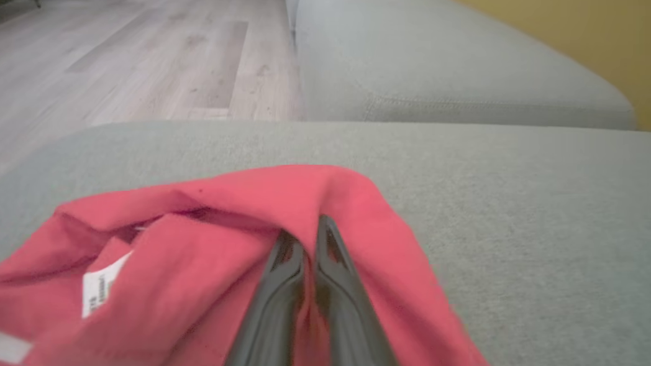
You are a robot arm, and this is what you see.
<question>Is the separation between the spot at pixel (156, 59) and the camera under 90 centimetres?</question>
<answer>no</answer>
<question>Is the spot at pixel (557, 99) less than 77 centimetres out from the lens?</question>
<answer>yes</answer>
<question>What's the z-distance of the spot at pixel (632, 214) from the camera?</question>
<answer>about 22.6 centimetres</answer>
